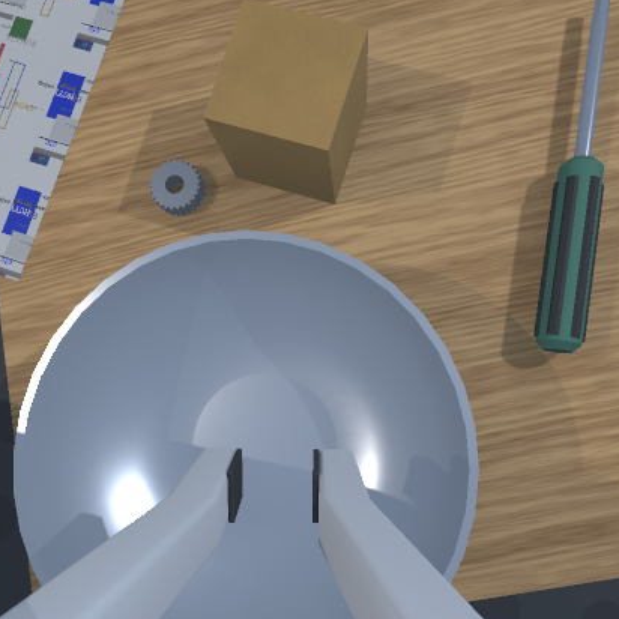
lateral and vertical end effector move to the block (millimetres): right: 1; up: 112
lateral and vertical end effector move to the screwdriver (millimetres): right: 113; up: 73
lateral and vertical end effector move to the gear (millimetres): left: 56; up: 91
